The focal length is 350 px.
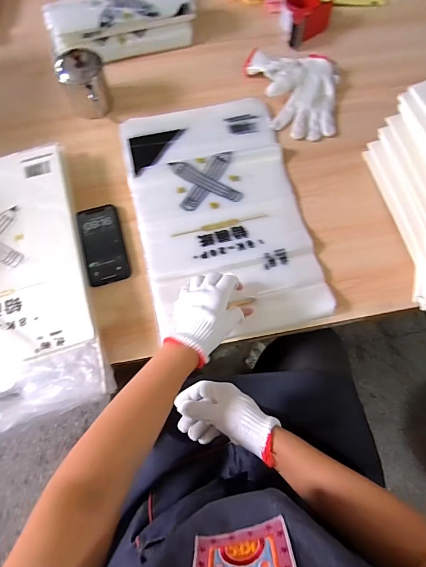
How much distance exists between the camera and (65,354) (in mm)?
517

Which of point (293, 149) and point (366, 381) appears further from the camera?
point (366, 381)

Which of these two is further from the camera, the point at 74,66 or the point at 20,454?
the point at 20,454

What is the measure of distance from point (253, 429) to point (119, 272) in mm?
341

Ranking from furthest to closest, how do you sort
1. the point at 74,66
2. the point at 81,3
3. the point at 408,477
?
1. the point at 408,477
2. the point at 81,3
3. the point at 74,66

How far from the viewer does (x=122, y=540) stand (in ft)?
1.604

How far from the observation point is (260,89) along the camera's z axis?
0.755m

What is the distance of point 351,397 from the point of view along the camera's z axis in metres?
0.585

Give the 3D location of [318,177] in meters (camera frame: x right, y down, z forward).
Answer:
(0.207, -0.208, 0.682)

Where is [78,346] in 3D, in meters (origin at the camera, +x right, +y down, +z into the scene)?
(-0.204, 0.095, 0.524)

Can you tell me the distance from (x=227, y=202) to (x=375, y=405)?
1109mm

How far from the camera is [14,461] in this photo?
1.284 metres

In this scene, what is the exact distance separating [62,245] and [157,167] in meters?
0.236

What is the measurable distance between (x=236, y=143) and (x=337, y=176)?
8.27 inches

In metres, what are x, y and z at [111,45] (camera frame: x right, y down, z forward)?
(-0.226, -0.529, 0.771)

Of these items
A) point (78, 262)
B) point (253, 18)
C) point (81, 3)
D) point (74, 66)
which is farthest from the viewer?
point (253, 18)

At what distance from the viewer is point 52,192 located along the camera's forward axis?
61.1cm

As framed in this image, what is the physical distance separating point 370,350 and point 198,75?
3.919 feet

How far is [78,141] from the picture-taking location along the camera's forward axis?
2.356 feet

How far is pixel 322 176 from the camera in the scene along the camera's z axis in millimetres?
685

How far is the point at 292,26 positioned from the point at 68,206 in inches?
25.45

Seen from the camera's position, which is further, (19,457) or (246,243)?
(19,457)

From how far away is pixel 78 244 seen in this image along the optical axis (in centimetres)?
58.2
